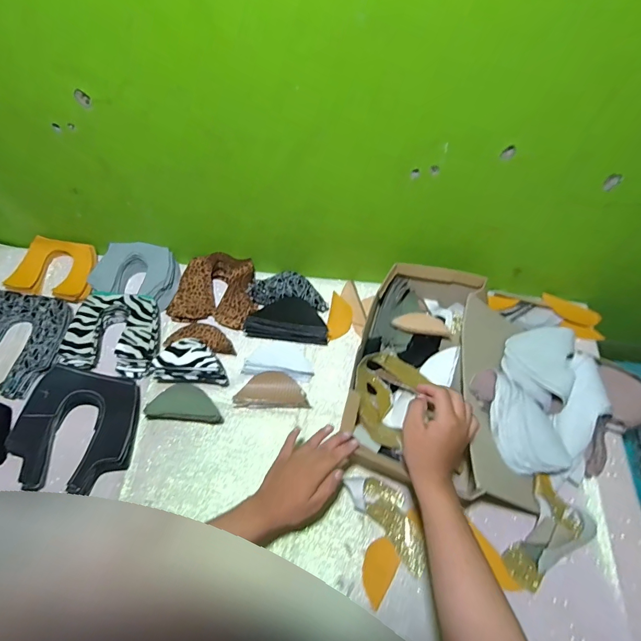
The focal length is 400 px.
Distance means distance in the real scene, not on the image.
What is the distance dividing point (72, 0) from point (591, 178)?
0.668 meters

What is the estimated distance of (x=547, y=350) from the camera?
702 millimetres

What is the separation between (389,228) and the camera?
663 mm

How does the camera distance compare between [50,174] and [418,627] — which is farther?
[50,174]

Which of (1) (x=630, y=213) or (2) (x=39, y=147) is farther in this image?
(1) (x=630, y=213)

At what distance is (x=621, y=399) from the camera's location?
0.674m

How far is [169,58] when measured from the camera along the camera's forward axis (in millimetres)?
473

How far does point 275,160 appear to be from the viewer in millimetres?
576

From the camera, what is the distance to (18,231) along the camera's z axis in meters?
0.752

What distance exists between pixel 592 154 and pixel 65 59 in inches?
26.03

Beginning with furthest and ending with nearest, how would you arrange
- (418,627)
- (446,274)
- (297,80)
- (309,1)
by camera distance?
1. (446,274)
2. (418,627)
3. (297,80)
4. (309,1)

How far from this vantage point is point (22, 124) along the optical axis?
1.807 feet

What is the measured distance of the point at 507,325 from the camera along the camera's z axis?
72.3cm

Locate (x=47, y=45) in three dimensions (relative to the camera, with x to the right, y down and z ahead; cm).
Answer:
(-32.8, -32.9, 46.0)

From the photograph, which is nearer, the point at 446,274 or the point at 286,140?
the point at 286,140

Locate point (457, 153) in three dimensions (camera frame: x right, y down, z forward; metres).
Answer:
(0.176, -0.217, 0.548)

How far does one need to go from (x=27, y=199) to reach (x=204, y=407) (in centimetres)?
49.8

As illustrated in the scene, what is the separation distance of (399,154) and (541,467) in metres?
0.481

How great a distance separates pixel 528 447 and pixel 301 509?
33.5 centimetres

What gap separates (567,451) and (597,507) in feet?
0.294

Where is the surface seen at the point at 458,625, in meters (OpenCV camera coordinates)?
(0.128, 0.287, 0.385)

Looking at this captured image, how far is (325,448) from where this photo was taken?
529mm

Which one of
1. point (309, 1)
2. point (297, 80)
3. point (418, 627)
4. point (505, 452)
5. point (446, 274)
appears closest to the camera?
point (309, 1)
